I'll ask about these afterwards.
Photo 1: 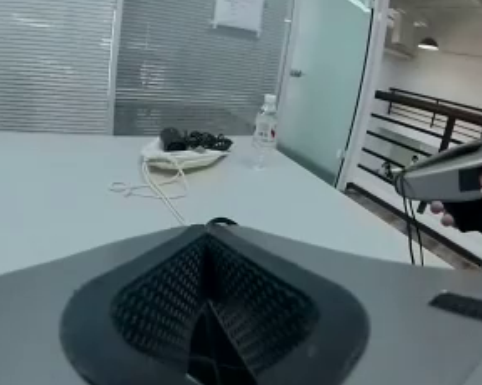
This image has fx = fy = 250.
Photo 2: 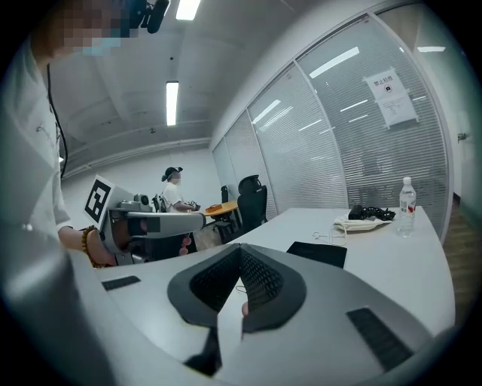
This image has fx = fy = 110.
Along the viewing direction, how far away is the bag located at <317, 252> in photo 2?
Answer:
369 millimetres
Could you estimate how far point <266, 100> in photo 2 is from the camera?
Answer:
1415 millimetres
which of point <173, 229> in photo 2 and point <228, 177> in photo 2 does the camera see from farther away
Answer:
point <228, 177> in photo 2
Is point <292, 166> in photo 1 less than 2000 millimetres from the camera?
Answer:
yes
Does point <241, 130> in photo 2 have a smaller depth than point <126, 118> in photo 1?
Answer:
no
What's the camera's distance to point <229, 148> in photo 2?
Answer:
2674 millimetres
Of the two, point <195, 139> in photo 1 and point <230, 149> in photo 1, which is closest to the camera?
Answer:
point <195, 139> in photo 1
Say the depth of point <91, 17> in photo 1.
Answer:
871 millimetres
